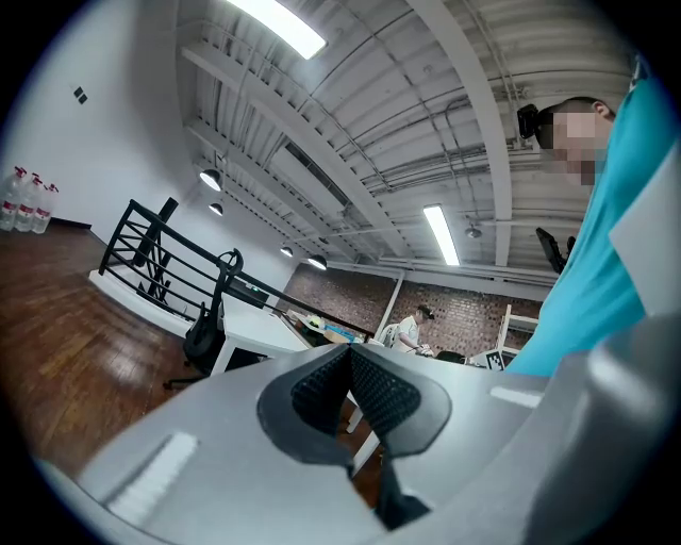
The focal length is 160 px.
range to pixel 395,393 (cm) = 6.3
